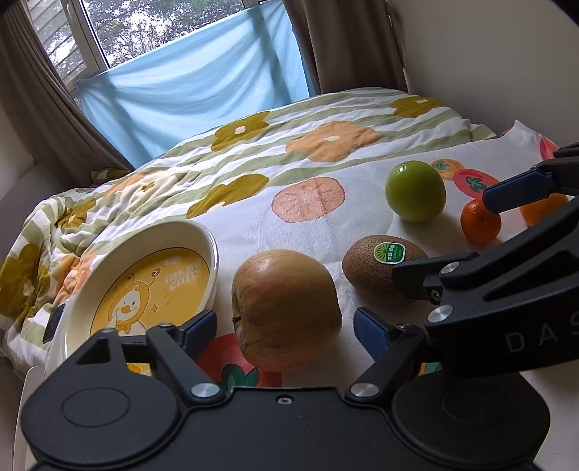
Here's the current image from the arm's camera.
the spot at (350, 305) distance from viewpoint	19 cm
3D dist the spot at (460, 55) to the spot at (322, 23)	67 cm
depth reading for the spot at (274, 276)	14 cm
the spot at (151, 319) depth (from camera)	22 cm
